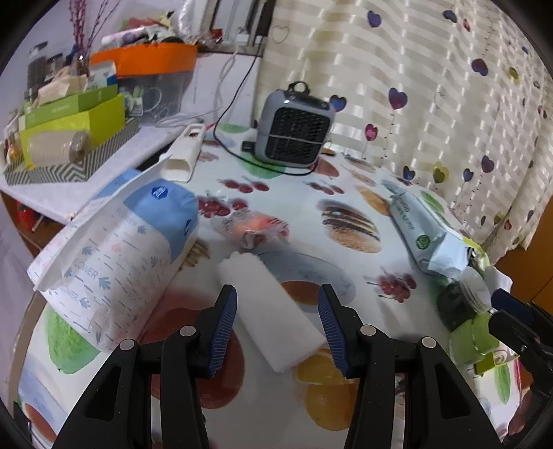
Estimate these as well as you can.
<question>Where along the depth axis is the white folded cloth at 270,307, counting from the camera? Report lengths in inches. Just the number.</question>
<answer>6.3</answer>
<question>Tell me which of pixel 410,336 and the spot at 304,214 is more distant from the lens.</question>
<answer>spot at 304,214</answer>
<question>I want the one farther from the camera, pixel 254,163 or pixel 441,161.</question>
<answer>pixel 441,161</answer>
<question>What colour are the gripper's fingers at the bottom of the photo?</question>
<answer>The gripper's fingers are black.</answer>
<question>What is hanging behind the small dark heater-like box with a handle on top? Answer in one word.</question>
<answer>Curtain</answer>
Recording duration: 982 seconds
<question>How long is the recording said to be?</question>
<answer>The recording is said to be 982 seconds long.</answer>
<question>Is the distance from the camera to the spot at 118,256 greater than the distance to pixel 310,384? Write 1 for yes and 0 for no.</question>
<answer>0</answer>
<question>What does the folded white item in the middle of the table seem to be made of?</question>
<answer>It seems to be made of fabric.</answer>
